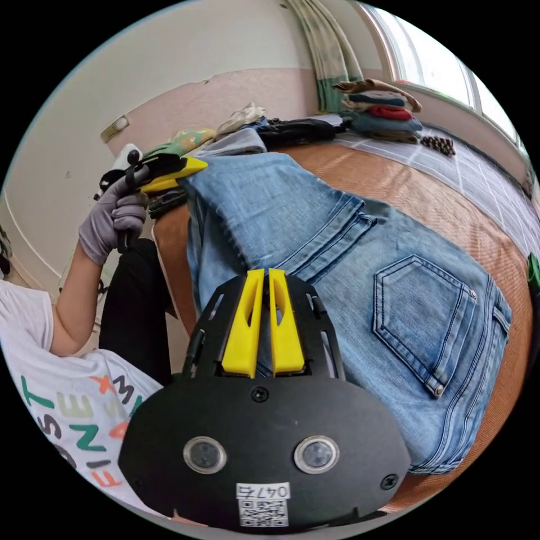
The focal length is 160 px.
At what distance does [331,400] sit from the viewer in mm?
43

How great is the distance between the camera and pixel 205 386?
0.05 metres

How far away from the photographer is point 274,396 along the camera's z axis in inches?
1.80

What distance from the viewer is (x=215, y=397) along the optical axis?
4.5 cm

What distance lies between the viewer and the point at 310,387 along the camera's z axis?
48mm

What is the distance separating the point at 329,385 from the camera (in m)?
0.05

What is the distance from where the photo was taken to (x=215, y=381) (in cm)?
5.0

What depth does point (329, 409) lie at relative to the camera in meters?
0.04

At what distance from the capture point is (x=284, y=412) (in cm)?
4.1
